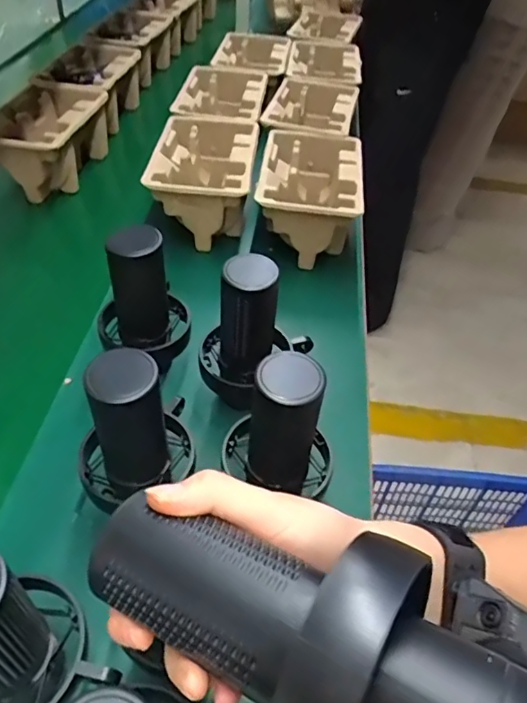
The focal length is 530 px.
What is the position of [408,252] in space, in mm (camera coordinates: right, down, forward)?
(491, -334, 1793)

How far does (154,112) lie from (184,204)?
59.1 cm

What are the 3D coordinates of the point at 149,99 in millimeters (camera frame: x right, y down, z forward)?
(-244, -540, 1136)

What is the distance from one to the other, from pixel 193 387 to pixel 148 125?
782 mm

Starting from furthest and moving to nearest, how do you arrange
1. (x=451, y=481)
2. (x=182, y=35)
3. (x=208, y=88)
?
(x=182, y=35)
(x=451, y=481)
(x=208, y=88)

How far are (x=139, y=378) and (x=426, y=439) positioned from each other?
124.2 centimetres

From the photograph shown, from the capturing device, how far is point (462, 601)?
10.14 inches

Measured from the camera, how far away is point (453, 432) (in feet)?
4.924

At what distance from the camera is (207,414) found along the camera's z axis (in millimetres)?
579

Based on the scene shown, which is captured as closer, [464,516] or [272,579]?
[272,579]

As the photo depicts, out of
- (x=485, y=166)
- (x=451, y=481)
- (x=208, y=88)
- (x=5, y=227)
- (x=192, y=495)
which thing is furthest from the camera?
(x=485, y=166)

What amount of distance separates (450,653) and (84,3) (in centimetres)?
172.3

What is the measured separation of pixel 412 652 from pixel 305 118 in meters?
0.901

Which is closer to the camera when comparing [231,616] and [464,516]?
[231,616]

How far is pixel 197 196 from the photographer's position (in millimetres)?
700

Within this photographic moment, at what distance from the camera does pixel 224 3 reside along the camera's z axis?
158.3cm

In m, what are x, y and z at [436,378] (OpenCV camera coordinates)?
(0.584, 0.090, 1.791)

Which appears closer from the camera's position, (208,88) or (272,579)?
(272,579)

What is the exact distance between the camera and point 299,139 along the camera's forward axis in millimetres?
815

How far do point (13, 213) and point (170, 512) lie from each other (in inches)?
30.67

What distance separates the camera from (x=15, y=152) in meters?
0.764

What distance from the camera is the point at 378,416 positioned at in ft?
4.826

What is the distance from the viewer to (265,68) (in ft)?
3.219
